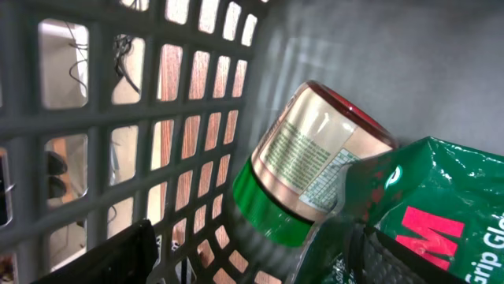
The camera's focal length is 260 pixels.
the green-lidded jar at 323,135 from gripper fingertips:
6.1 cm
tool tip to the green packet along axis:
4.7 cm
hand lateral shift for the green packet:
right 9.9 cm
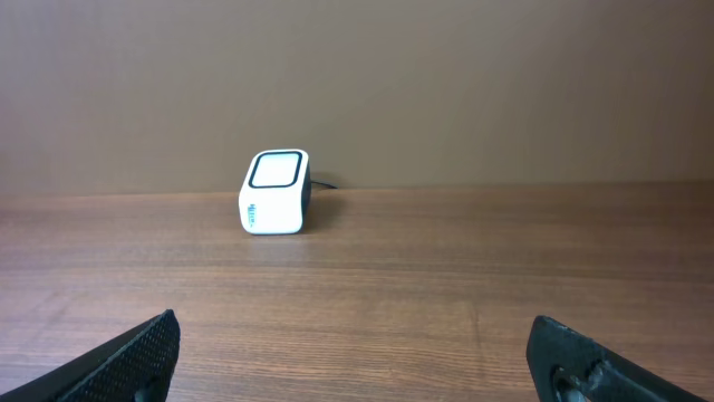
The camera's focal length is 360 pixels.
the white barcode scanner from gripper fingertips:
41.6 cm
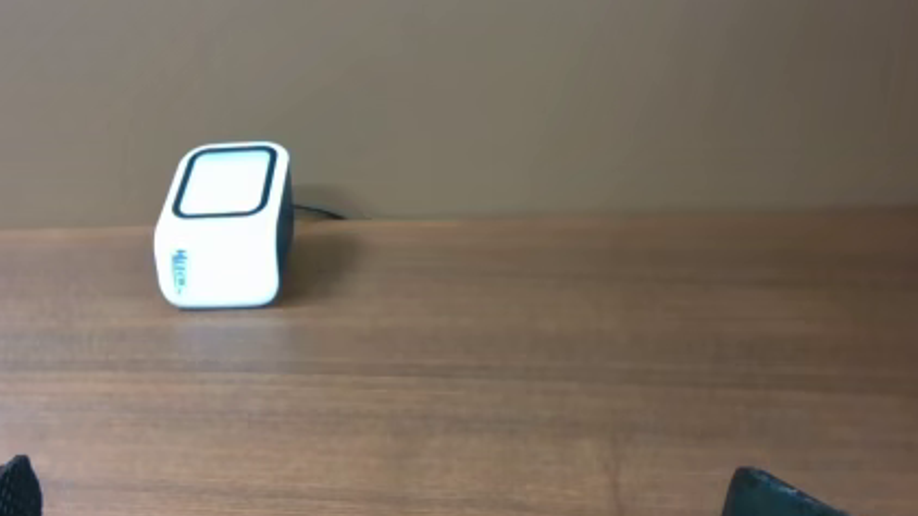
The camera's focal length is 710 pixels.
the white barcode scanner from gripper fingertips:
41.8 cm
